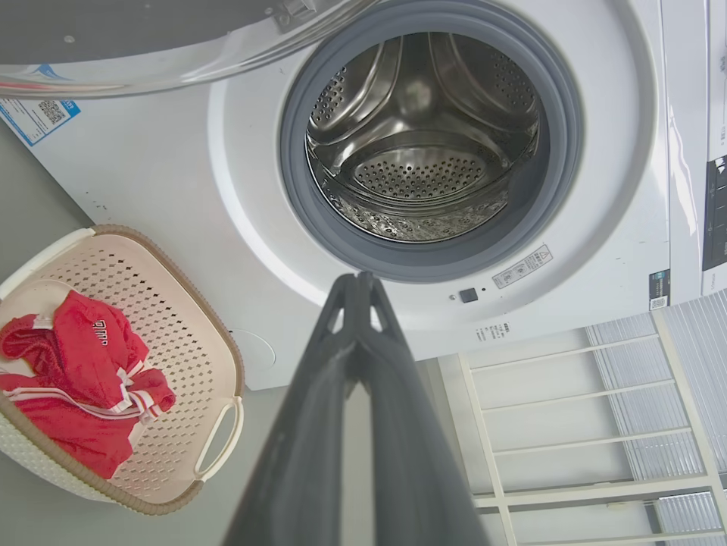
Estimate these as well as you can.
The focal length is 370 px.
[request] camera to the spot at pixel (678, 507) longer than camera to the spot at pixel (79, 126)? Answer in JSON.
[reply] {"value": true}
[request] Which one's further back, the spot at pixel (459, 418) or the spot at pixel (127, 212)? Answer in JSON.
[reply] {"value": "spot at pixel (459, 418)"}
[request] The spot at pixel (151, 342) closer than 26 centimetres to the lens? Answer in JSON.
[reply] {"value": false}
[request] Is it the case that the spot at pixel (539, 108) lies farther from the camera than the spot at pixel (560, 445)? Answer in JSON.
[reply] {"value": false}
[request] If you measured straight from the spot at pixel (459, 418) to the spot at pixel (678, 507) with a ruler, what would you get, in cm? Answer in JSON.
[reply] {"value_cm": 102.9}
